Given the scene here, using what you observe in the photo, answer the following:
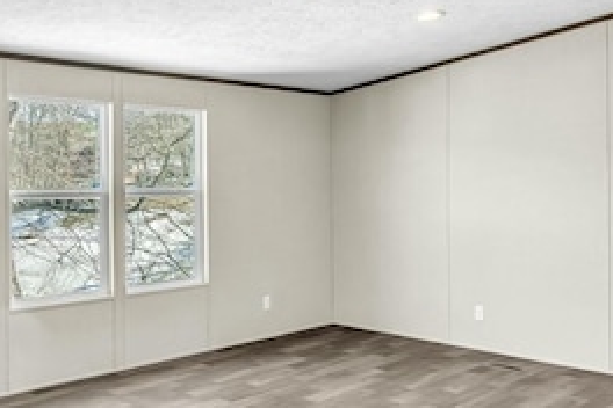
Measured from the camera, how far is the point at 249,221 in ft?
19.4

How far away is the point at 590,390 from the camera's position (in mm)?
4555

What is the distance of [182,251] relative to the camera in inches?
216

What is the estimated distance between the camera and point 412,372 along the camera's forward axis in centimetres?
498

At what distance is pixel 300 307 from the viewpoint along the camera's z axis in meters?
6.38

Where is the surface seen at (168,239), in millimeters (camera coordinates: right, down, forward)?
(-1132, 291, 5368)

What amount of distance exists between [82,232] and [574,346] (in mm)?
3661

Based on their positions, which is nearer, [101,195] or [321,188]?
[101,195]

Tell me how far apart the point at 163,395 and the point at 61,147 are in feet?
6.14

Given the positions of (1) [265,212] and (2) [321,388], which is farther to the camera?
(1) [265,212]

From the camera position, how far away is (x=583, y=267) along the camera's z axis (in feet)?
16.5

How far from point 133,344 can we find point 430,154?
2.93m

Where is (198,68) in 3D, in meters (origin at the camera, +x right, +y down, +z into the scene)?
(-0.86, -1.05, 5.19)

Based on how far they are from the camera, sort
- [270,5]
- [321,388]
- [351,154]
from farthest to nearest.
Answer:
[351,154] > [321,388] > [270,5]

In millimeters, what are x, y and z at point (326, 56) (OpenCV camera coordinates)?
(129, -1118, 5154)

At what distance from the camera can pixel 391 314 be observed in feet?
20.5

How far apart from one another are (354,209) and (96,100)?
9.01ft

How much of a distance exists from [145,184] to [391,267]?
2389 millimetres

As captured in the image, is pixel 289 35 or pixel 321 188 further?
pixel 321 188

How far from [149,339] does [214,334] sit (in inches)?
25.8

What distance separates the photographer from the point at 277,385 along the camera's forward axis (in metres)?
4.62

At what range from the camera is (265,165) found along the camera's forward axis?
6043 millimetres

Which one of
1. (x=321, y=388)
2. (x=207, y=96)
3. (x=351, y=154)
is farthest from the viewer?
(x=351, y=154)
